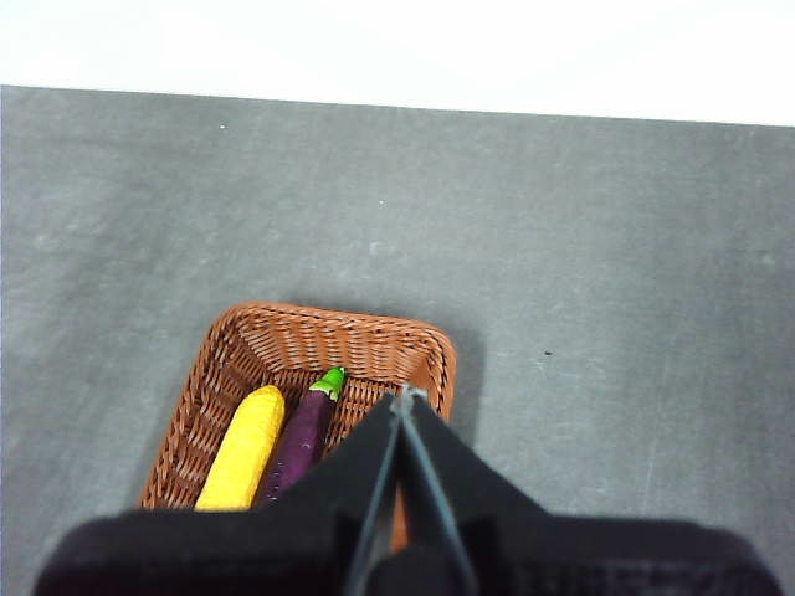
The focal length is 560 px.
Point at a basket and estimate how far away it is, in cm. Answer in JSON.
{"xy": [261, 344], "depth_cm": 44.3}
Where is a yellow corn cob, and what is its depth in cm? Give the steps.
Location: (250, 440)
Opposite edges: (221, 442), (266, 461)
Size in pixels = √((266 − 221)² + (461 − 442)²) = 49 px
Physical size ≈ 3.4 cm
Distance from the camera = focal length × physical size ÷ size in pixels = 560 × 3.4 ÷ 49 = 38.9 cm
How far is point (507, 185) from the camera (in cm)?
55.9
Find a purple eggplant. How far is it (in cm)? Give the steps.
Location: (299, 447)
Opposite edges: (284, 429), (321, 448)
Size in pixels = √((321 − 284)² + (448 − 429)²) = 42 px
Physical size ≈ 3.0 cm
Distance from the camera = focal length × physical size ÷ size in pixels = 560 × 3.0 ÷ 42 = 40.0 cm
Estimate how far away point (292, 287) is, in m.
0.513
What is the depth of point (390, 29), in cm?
54.7
